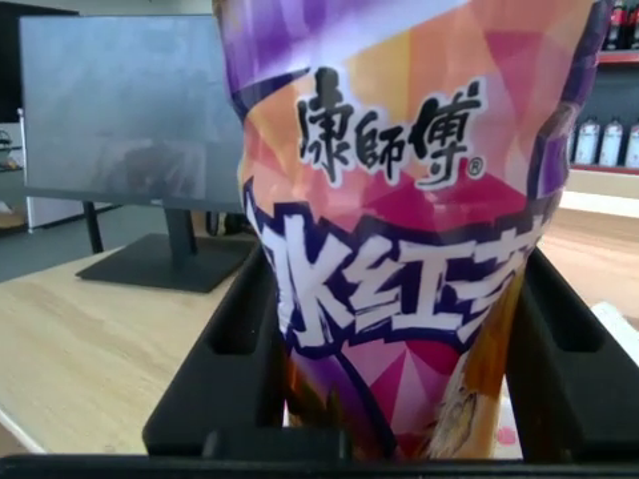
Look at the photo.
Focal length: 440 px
Of point x=567, y=226 and the bottle at pixel x=400, y=253, is the latter farther from the camera? Answer yes or no. No.
Please tell me the depth of point x=72, y=65 as seen from the camera. Reply in plain English. Point x=72, y=65 is at a depth of 70.0 cm.
Compute the depth of point x=63, y=157 in camera coordinates. Reply in plain English. From where the picture was taken, point x=63, y=157 is about 72.6 cm away.
